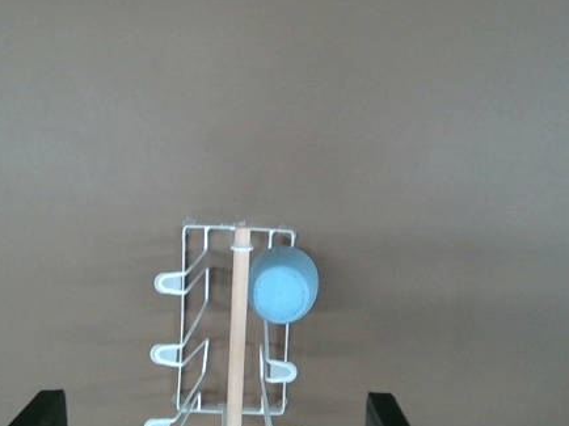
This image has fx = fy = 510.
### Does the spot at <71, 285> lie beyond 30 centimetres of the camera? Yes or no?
yes

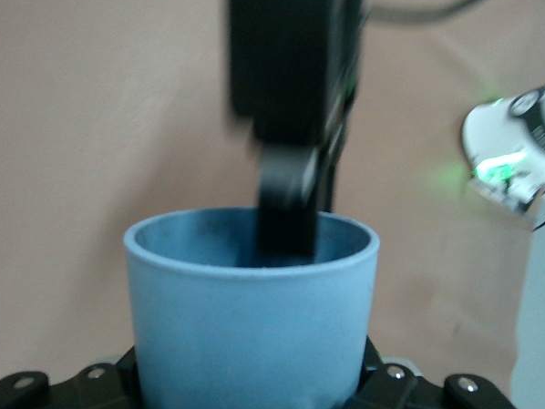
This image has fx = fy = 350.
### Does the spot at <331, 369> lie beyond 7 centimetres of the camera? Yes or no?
yes

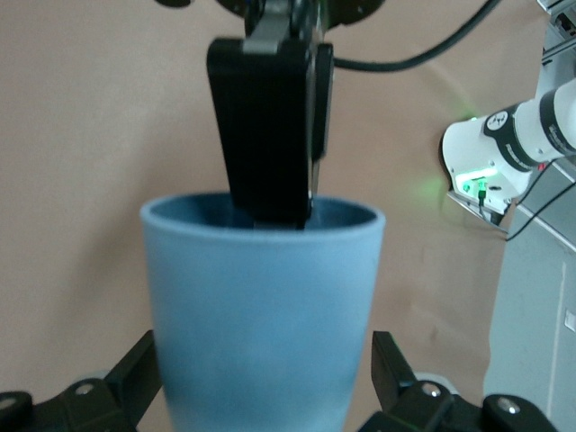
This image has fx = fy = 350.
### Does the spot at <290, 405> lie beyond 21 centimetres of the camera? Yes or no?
no

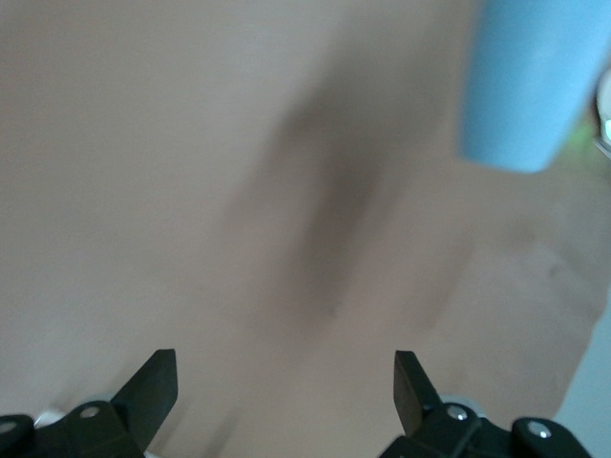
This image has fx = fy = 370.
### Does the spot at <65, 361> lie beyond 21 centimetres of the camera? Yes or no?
yes

